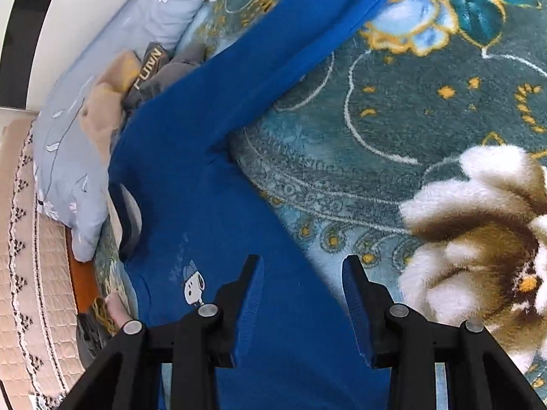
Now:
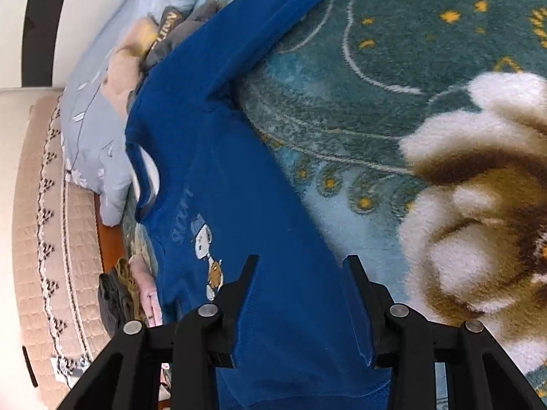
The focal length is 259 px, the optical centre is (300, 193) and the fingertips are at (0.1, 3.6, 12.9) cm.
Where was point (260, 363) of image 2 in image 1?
[264, 401]
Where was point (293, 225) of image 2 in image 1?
[295, 271]
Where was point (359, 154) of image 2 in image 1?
[362, 216]
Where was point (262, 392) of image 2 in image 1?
out of view
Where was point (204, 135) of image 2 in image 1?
[199, 185]
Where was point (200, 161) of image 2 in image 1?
[194, 210]
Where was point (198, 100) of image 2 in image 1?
[194, 149]
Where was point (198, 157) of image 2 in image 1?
[191, 205]
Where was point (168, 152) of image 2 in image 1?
[155, 196]
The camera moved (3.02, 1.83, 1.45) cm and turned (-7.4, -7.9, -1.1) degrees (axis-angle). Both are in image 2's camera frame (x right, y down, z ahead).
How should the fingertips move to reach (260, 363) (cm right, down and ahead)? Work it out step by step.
In image 1: (264, 401)
Lens distortion: too large to triangulate
Depth ≈ 21.0 cm
Right of the camera ≈ -3.8 cm
Down from the camera ≈ 16.4 cm
From the fingertips = (right, down, depth) − fingertips = (-3.8, 16.4, 21.0) − (0.1, 3.6, 12.9) = (-3.9, 12.8, 8.1) cm
Between the fingers? no
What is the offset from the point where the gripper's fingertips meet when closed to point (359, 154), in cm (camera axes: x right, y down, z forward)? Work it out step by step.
In image 1: (362, 216)
Lens distortion: small
Corrected for the turn = (362, 216) rotated by (7.4, 7.9, 1.1) degrees = (401, 184)
Parallax in x = 401 − 359 = 42 px
Pixels from centre = 401 − 300 = 101 px
Depth = (focal length × move right − pixels from centre × move ahead) / parallax = (259 × 3.02 − 101 × 1.45) / 42 = (782.18 − 146.45) / 42 = 635.73 / 42 = 15.1 cm
Right of the camera ≈ 3.6 cm
Down from the camera ≈ -2.3 cm
From the fingertips = (right, down, depth) − fingertips = (3.6, -2.3, 15.1) − (0.1, 3.6, 12.9) = (3.5, -5.9, 2.2) cm
Between the fingers? no
